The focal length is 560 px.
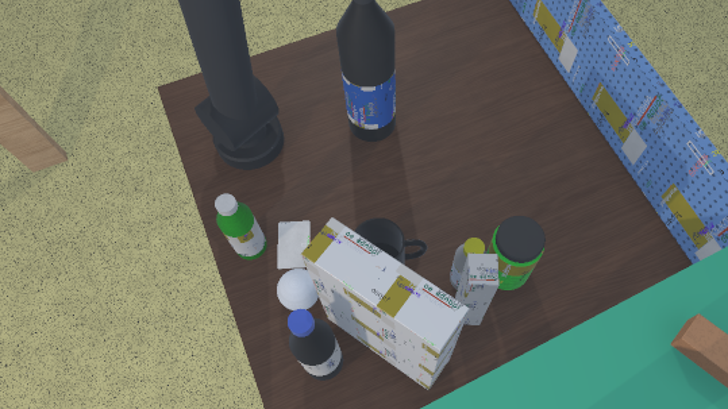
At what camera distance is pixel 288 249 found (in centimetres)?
95.9

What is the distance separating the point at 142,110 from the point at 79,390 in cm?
103.8

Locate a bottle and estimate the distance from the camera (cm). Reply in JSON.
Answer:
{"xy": [368, 65], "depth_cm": 86.7}

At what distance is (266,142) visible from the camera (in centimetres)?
101.9

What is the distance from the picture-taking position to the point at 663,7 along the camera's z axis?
2.33m

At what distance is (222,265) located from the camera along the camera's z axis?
0.95 m

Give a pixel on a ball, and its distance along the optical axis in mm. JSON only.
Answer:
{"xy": [296, 289], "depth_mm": 857}

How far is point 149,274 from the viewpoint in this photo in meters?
1.91

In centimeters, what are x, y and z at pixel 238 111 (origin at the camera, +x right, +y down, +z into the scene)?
(-19.5, -14.4, 91.0)

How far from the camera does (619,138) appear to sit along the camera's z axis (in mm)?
985

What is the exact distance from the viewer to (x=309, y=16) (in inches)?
94.49

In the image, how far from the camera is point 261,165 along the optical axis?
1.03 metres

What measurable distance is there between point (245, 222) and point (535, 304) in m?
0.48

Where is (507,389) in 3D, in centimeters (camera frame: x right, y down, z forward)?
(15.3, 19.9, 58.4)

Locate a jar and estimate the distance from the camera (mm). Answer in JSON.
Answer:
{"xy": [516, 250], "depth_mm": 793}

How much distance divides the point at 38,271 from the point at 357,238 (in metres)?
1.68
